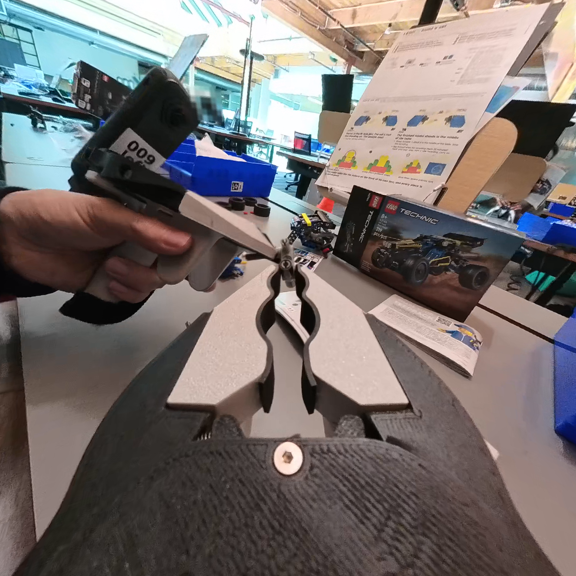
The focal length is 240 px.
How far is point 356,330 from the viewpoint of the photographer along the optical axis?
87 mm

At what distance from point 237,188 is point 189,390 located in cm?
77.1

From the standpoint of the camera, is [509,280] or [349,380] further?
[509,280]

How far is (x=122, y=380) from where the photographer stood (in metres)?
0.193

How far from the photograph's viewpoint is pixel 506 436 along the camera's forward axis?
0.736 feet

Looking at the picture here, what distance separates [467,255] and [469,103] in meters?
0.332

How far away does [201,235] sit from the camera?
153 millimetres

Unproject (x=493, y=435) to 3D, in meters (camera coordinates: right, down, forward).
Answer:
(0.187, 0.134, 0.223)

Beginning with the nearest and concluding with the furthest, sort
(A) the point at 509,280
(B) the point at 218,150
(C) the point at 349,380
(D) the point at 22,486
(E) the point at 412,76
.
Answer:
1. (C) the point at 349,380
2. (D) the point at 22,486
3. (E) the point at 412,76
4. (B) the point at 218,150
5. (A) the point at 509,280

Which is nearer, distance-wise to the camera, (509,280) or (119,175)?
(119,175)

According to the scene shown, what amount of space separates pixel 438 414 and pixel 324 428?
140 millimetres

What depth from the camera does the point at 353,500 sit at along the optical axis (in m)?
0.044

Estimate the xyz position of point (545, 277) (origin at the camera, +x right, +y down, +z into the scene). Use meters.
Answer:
(1.892, -0.079, 1.805)

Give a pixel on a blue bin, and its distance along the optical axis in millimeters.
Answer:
(217, 173), 678 millimeters

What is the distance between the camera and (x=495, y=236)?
328 millimetres

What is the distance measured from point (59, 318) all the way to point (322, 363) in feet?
0.907

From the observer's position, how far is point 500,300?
496mm

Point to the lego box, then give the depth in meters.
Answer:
(422, 246), 0.387 meters

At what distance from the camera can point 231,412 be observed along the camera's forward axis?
0.066 metres
